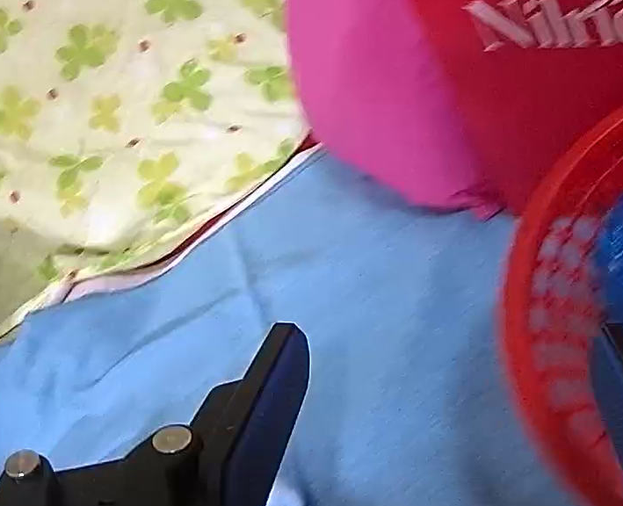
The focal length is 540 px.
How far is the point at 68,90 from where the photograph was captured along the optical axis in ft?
2.971

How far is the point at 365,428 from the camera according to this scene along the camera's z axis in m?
0.355

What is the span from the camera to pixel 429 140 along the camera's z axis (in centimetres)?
42.8

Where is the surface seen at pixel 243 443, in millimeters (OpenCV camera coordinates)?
(-12, 32, 86)

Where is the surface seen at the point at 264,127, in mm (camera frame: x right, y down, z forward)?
(-81, -200, 864)

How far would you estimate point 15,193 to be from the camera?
0.859 m

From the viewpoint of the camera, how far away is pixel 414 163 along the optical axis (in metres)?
0.456

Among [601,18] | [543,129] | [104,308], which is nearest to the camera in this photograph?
[601,18]

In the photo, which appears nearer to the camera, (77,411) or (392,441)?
(392,441)

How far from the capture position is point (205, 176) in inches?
33.97

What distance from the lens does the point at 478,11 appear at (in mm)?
273

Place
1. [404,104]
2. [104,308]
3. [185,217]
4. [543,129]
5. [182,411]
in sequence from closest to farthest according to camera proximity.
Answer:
[543,129] < [404,104] < [182,411] < [104,308] < [185,217]

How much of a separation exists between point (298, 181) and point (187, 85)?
1.080 feet

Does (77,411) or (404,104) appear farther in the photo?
(77,411)

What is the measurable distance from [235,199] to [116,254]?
22.1cm

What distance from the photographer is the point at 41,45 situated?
34.32 inches

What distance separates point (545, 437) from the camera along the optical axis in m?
0.143

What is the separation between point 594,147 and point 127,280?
706mm

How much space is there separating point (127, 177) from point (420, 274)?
2.013 ft

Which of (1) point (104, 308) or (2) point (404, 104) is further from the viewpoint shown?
(1) point (104, 308)

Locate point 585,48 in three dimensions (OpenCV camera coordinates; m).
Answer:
(0.141, -0.108, 0.243)

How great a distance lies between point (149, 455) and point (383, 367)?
31.8cm

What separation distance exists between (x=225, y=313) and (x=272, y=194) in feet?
0.741
